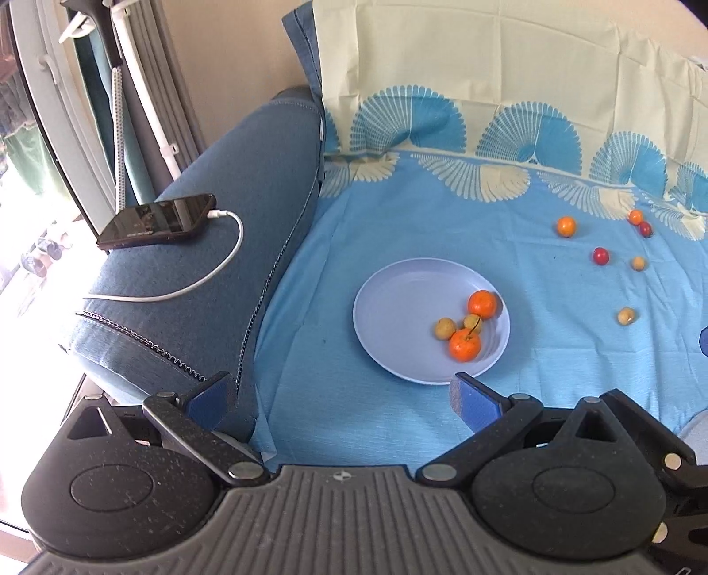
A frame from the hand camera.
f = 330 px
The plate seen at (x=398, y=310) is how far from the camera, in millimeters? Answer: 424 mm.
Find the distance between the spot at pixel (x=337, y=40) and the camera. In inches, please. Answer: 21.7 in.
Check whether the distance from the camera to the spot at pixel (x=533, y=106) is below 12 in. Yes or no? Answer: No.
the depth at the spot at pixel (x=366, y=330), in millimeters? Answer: 399 mm.
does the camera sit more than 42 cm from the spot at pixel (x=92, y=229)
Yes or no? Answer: Yes.
